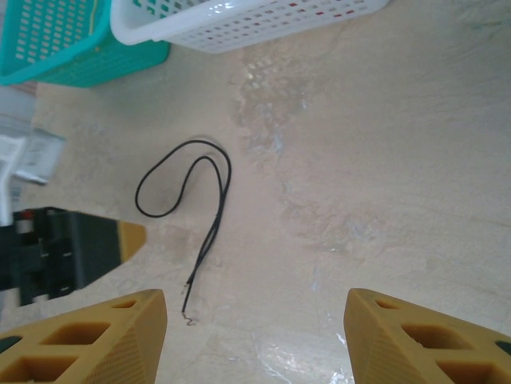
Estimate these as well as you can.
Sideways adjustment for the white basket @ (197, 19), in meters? 0.04 meters to the left.
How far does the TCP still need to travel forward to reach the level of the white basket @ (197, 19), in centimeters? 19 centimeters.
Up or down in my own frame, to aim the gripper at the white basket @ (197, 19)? Up.
